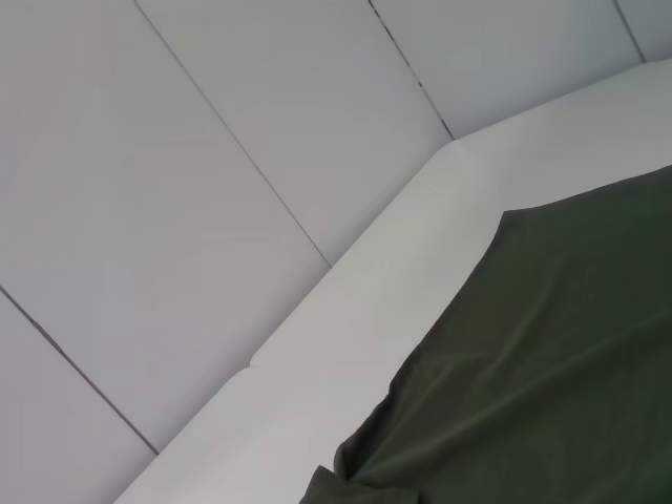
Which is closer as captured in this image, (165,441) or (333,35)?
(165,441)

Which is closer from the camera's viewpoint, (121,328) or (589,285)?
(589,285)

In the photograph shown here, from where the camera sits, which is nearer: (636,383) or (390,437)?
(636,383)

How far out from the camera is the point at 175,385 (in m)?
0.878

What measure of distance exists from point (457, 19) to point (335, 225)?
1.282ft

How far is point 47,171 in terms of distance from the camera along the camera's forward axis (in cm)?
80.7

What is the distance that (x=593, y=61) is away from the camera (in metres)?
0.955

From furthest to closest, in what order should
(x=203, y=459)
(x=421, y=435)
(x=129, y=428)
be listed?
(x=129, y=428) → (x=203, y=459) → (x=421, y=435)

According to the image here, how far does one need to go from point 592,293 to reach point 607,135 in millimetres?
332

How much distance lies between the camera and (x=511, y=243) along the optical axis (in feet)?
2.281

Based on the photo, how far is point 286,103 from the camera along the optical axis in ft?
3.368

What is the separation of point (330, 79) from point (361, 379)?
60.4 cm

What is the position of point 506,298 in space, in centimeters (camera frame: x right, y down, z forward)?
(15.6, 4.2, 60.5)

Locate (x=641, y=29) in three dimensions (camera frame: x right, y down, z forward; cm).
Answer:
(41.2, -31.0, 88.6)

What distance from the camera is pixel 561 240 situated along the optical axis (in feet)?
2.078

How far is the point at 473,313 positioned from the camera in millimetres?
620

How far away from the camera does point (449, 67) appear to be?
111.8 cm

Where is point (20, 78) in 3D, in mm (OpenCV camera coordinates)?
(-398, -219, 796)

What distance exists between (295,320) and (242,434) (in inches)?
9.33

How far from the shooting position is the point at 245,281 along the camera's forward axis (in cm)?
95.7

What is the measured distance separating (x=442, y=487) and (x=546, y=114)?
713 mm

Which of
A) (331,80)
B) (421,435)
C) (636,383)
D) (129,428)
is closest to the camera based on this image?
(636,383)

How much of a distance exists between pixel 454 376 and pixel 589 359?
0.124 m
